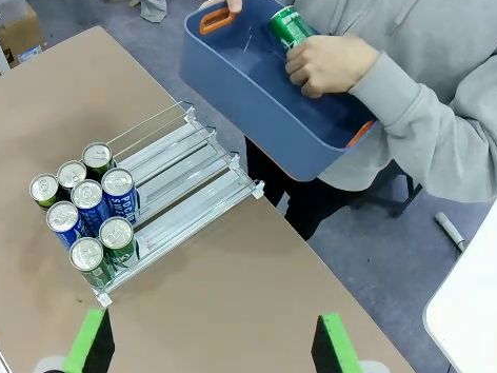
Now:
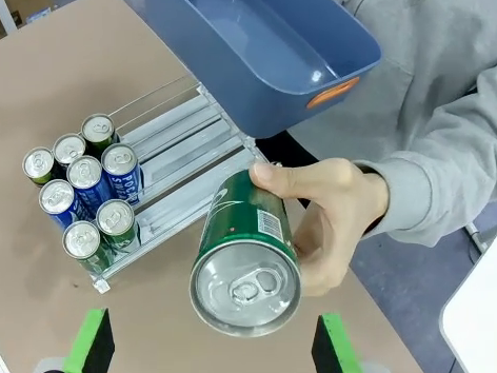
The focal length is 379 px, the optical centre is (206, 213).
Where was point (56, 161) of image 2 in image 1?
[60, 186]
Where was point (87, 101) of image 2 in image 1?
[84, 132]
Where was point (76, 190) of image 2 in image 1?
[79, 210]
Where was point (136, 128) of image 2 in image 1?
[132, 154]
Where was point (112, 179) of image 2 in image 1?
[111, 200]
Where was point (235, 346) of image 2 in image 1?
[230, 349]
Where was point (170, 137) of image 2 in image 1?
[161, 162]
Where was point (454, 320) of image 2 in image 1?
[438, 317]
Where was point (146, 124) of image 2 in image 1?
[140, 152]
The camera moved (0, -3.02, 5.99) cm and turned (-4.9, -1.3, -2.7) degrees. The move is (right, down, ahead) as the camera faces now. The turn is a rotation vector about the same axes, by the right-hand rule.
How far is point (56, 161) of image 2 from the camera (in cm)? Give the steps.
Match in image 1: (60, 186)
Lens distortion: too large to triangulate
Depth by eye ≈ 54.7 cm
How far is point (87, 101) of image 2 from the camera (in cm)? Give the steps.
Match in image 1: (84, 132)
Lens distortion: too large to triangulate
Depth by eye ≈ 71.7 cm
